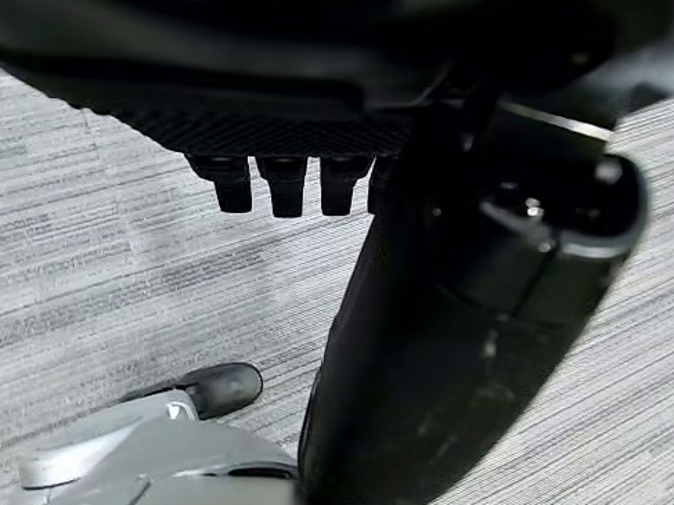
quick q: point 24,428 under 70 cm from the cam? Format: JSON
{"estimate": true}

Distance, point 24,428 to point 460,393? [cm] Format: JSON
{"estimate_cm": 63.9}

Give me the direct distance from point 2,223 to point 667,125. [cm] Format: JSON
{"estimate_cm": 120.3}

